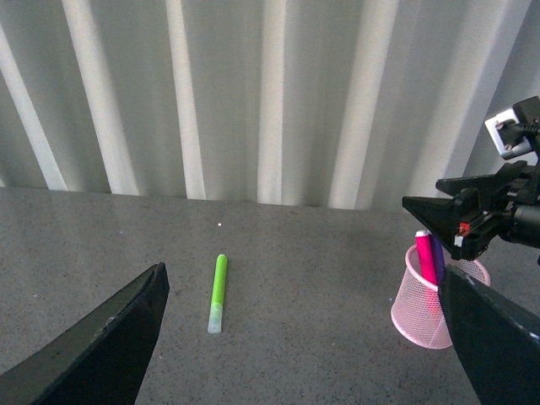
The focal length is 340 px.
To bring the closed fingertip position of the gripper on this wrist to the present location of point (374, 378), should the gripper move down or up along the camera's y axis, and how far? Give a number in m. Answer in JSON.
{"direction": "down", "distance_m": 0.167}

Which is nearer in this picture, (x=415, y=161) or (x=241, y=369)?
(x=241, y=369)

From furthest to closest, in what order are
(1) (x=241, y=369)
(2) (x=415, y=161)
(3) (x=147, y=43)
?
(2) (x=415, y=161) → (3) (x=147, y=43) → (1) (x=241, y=369)

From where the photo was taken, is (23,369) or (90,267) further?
(90,267)

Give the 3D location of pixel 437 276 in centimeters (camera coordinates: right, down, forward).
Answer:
(18.5, 7.6, 36.9)

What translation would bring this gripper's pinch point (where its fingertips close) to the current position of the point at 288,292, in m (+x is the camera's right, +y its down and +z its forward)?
(0.017, 0.098, 0.373)

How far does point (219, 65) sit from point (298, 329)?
0.43m

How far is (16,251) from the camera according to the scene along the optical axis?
531 mm

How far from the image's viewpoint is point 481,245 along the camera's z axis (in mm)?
291

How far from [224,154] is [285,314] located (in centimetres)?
33.8

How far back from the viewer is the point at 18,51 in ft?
1.76

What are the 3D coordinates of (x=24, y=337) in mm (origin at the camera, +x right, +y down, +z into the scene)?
(-291, 154, 396)

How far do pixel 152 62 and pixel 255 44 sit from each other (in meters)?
0.18

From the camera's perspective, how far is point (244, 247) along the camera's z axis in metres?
0.56

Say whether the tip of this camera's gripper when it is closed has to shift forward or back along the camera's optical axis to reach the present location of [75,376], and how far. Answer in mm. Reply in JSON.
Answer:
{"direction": "back", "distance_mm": 41}

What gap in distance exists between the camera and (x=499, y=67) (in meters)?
0.52

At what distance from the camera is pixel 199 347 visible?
39.2 cm

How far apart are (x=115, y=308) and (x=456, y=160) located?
2.143ft

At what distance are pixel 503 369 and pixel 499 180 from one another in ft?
0.88

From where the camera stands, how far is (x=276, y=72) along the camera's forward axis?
0.53 m

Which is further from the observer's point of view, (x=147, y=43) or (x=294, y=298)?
(x=147, y=43)

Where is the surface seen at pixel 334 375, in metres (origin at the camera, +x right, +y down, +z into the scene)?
(0.071, 0.185, 0.369)

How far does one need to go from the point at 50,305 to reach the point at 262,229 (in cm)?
33.5

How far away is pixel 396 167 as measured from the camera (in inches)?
26.17

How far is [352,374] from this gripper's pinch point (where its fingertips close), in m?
0.33

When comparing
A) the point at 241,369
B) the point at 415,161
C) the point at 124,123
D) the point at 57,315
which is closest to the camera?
the point at 241,369

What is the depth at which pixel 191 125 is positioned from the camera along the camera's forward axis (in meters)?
0.59
